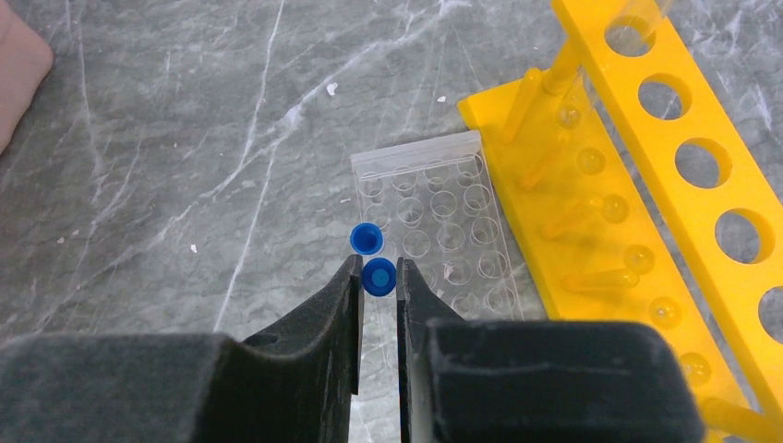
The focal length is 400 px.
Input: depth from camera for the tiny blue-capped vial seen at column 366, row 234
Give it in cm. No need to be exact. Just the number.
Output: 16
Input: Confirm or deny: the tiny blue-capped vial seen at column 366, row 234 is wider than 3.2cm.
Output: no
